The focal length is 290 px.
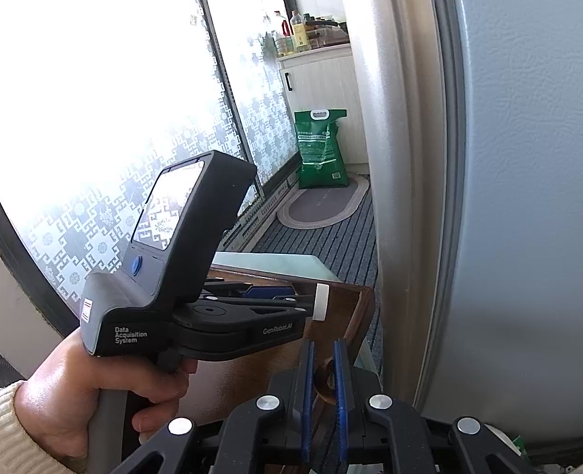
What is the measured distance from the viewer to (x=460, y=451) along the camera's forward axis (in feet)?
0.146

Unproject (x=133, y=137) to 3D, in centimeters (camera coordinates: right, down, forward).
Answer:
(-44.4, -28.6, 67.8)

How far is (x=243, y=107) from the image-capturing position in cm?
117.3

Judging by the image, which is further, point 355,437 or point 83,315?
point 83,315

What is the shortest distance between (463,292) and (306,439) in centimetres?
12.7

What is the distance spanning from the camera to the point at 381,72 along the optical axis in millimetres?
99

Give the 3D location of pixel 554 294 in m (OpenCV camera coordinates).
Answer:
(0.155, 0.029, 0.114)

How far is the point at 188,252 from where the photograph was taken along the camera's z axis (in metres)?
0.125

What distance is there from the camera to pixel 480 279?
0.434 feet

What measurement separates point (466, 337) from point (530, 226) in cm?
9.4

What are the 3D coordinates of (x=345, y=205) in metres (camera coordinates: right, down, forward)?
(0.243, -0.143, 1.279)

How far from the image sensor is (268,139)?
1.387 meters

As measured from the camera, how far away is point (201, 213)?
0.128 m

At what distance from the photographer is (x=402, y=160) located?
0.116 meters

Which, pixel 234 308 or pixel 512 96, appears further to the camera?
pixel 234 308

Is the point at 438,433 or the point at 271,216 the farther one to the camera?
the point at 271,216

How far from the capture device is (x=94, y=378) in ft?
0.304

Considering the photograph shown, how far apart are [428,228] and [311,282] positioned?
0.137 metres

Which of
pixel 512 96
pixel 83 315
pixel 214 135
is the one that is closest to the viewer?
pixel 512 96

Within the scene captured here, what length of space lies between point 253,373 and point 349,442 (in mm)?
163

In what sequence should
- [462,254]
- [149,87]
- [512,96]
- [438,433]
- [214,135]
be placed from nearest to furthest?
[438,433] → [512,96] → [462,254] → [149,87] → [214,135]

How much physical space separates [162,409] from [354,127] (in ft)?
4.818

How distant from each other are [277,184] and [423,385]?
1.267 metres
